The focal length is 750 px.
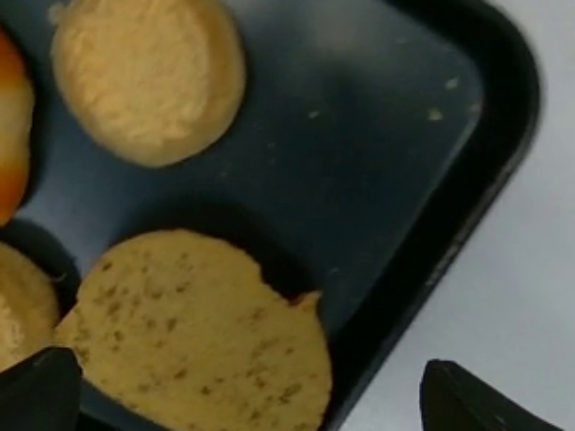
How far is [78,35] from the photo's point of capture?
0.804ft

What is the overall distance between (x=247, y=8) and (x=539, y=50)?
110 millimetres

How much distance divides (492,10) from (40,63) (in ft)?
0.536

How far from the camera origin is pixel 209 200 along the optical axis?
0.297 metres

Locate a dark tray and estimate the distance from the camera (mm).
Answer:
(370,109), 289 mm

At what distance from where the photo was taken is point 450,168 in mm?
294

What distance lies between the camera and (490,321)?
313 millimetres

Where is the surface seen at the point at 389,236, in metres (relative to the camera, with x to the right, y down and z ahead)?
(0.041, 0.009, 0.302)

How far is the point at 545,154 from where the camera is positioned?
296mm

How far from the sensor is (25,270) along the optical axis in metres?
0.283

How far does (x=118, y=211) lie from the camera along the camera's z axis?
0.297 m

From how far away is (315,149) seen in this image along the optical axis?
0.293m

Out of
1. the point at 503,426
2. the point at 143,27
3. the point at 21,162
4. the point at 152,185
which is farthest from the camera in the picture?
the point at 152,185

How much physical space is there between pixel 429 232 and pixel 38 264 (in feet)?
0.515

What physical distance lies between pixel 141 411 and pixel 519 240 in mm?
168

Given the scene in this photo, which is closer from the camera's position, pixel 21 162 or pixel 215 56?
pixel 215 56

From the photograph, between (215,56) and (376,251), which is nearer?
(215,56)

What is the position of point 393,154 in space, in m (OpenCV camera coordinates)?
(0.041, -0.023, 0.294)
